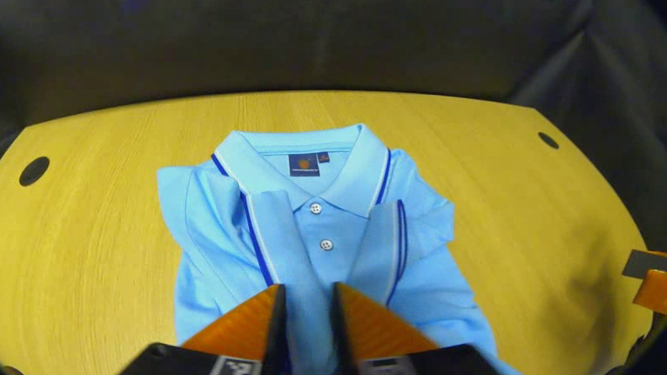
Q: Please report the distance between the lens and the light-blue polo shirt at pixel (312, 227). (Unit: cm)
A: Around 18.8 centimeters.
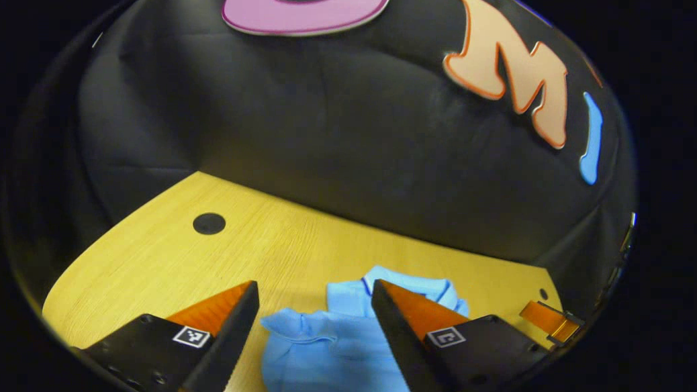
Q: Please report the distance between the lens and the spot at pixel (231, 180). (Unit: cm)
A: Around 35.5 centimeters.
